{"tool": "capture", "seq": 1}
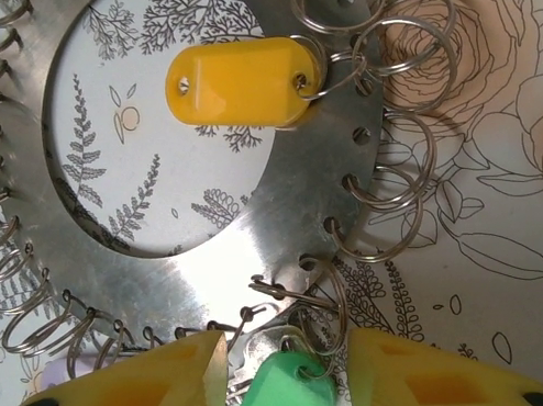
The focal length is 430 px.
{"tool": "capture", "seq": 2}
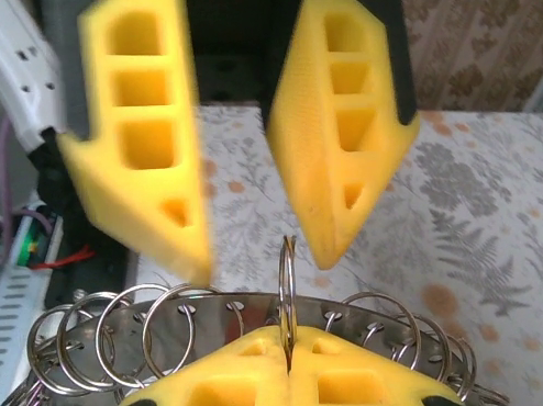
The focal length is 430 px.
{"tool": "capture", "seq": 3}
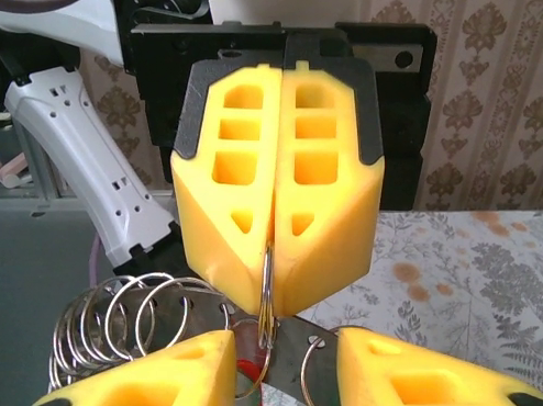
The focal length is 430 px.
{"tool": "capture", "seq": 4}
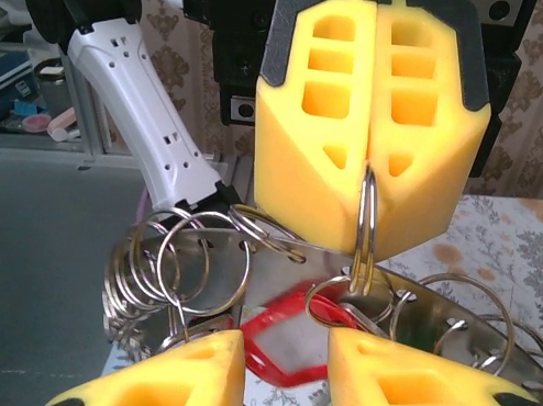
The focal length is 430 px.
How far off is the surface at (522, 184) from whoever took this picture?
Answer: Maybe 0.771 meters.
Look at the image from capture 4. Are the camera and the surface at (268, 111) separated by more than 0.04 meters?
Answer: yes
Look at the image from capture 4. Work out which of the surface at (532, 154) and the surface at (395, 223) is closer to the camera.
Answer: That would be the surface at (395, 223).
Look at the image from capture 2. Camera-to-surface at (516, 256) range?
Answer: That's 0.519 meters.
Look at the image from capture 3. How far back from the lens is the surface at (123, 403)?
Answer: About 0.070 meters from the camera.
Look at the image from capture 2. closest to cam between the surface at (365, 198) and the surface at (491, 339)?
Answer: Going with the surface at (365, 198).
